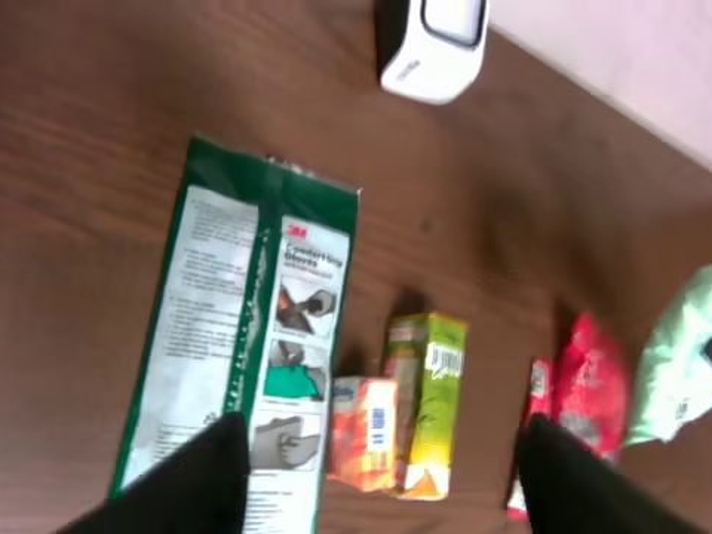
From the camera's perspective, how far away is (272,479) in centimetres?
32.5

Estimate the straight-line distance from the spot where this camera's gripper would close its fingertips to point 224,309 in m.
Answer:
0.254

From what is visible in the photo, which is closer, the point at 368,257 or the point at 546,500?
the point at 546,500

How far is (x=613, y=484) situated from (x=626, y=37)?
65.3 centimetres

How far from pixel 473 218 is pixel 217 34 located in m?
0.286

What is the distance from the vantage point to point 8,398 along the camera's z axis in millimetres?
276

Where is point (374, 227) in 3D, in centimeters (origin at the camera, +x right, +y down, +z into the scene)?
(1.7, -3.4, 42.3)

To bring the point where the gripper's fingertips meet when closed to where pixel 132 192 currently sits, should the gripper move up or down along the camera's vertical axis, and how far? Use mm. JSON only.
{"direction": "up", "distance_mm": 84}

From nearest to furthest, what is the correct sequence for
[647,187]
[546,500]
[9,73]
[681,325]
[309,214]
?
[546,500], [681,325], [9,73], [309,214], [647,187]

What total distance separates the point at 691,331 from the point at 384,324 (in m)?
0.224

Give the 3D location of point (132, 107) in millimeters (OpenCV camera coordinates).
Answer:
(-153, -109, 337)

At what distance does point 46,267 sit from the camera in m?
0.295

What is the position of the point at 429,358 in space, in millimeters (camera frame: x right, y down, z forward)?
(55, 68, 357)

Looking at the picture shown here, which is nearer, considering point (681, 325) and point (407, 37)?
point (681, 325)

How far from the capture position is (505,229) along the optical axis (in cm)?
51.2

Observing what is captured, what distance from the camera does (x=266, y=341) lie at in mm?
338

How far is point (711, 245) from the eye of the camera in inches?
30.44

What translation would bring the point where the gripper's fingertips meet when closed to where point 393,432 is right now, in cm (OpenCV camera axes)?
(2.3, 8.3, 24.4)

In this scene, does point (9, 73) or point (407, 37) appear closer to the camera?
point (9, 73)

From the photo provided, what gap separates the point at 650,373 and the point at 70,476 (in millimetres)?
337

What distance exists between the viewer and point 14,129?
0.299 meters

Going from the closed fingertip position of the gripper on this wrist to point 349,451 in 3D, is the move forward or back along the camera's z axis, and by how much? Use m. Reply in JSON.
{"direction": "forward", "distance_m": 0.240}

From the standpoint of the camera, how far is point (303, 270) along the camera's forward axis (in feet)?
1.203

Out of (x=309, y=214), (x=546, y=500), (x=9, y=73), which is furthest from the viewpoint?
(x=309, y=214)

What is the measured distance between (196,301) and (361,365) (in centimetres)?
14.1

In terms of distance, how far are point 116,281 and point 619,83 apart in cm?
66.2

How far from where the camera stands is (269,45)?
15.82 inches
